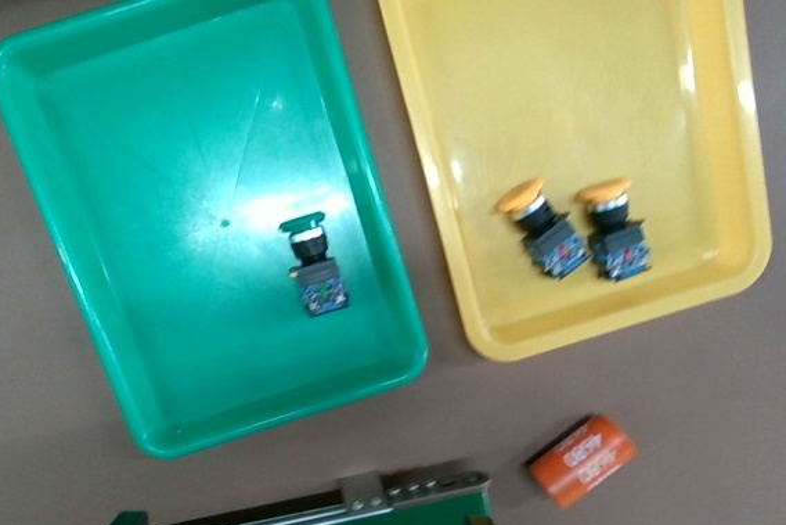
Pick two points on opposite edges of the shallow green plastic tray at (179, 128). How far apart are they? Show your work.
Real size ≈ 24.7 cm
Edges: (61, 257), (369, 158)
Size in the image = √((369 − 61)² + (257 − 158)²) = 324 px
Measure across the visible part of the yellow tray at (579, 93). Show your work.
Real size ≈ 26.2 cm
Edges: (430, 184), (752, 100)
Size in the image = √((752 − 430)² + (184 − 100)²) = 333 px
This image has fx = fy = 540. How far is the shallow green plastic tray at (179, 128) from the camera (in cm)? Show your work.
Depth = focal length × real size ÷ size in the image = 540 × 24.7 ÷ 324 = 41.2 cm
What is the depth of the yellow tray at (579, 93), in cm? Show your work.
Depth = focal length × real size ÷ size in the image = 540 × 26.2 ÷ 333 = 42.5 cm
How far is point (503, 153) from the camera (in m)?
0.44
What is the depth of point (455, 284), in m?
0.43
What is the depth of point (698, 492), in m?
0.50
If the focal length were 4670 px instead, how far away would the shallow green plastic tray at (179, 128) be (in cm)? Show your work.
Depth = focal length × real size ÷ size in the image = 4670 × 24.7 ÷ 324 = 356.0 cm
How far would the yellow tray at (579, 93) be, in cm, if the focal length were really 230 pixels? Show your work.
Depth = focal length × real size ÷ size in the image = 230 × 26.2 ÷ 333 = 18.1 cm
